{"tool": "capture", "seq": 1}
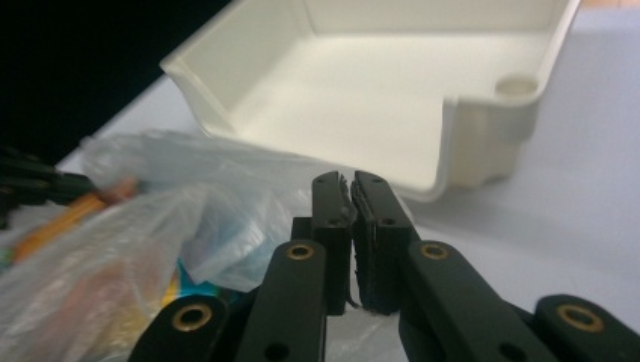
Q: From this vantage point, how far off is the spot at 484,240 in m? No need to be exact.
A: 0.18 m
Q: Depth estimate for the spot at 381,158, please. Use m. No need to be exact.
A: 0.25 m
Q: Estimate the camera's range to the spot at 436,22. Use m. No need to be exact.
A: 0.32 m
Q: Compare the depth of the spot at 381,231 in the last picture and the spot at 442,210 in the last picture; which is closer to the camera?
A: the spot at 381,231 in the last picture
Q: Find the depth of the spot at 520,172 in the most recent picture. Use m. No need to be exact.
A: 0.20 m
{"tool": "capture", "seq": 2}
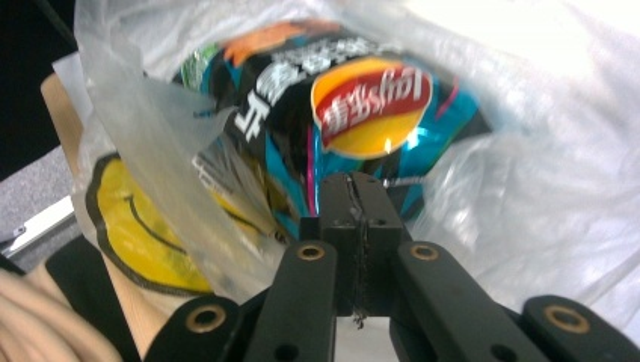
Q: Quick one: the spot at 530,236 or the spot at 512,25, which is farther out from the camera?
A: the spot at 512,25
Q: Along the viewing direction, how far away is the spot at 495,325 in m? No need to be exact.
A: 0.05 m
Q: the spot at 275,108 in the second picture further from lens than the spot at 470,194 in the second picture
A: no
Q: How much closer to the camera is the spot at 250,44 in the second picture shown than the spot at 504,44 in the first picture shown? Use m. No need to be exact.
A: 0.09 m
